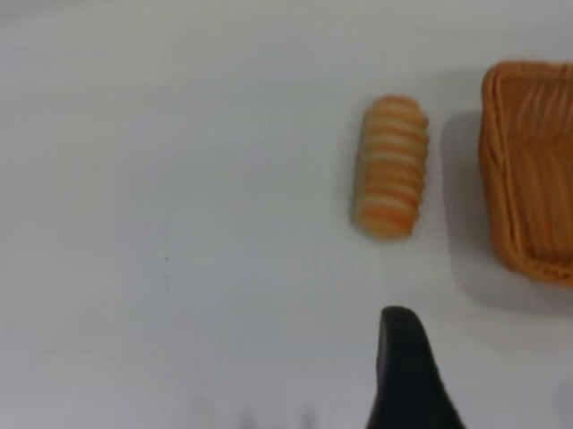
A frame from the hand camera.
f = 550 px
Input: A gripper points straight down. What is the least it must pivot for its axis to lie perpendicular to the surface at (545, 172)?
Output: 2°
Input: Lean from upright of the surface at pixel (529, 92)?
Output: 11°
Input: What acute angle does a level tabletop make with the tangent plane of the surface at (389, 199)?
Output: 5°
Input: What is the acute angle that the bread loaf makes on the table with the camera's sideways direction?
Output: 80°
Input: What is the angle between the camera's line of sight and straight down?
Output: 22°
